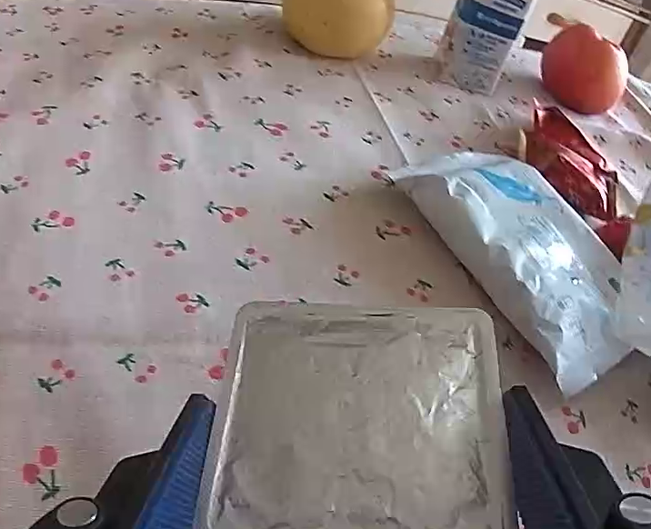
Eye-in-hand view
the spot at column 599, row 307 distance to camera - 239 mm
the spot at column 539, row 424 ↔ the spot at column 315, row 363 distance - 50 mm
camera-to-spot at column 189, row 476 distance - 95 mm
d(the spot at column 599, row 307, the spot at column 403, row 200) - 113 mm
the spot at column 539, row 424 depth value - 97 mm
